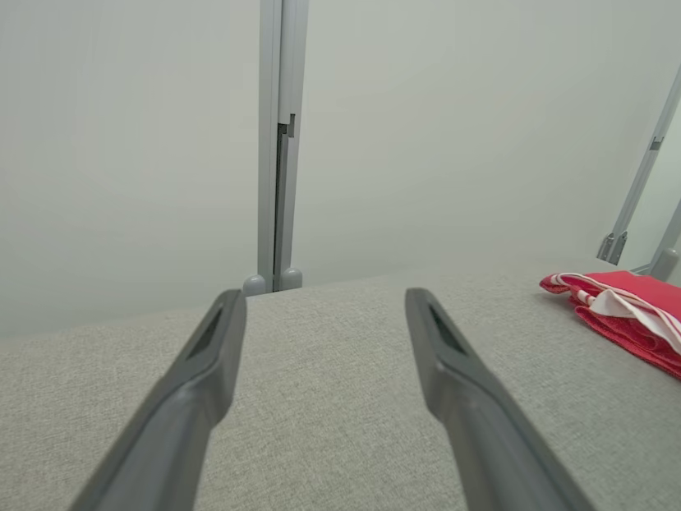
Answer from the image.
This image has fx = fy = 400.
**So which is further, point [462, 28] or point [493, 452]?**
point [462, 28]

**Could you work out the distance between point [493, 452] and point [628, 480]?**
My estimate is 9.2 inches.

**Which one's further back, point [81, 117] or point [380, 209]?**
Looks like point [380, 209].

**Tell me: point [436, 109] or point [476, 280], which is nearer the camera?**
Looks like point [476, 280].

**Between point [81, 117] and point [380, 209], how far is it?**
approx 19.0 inches

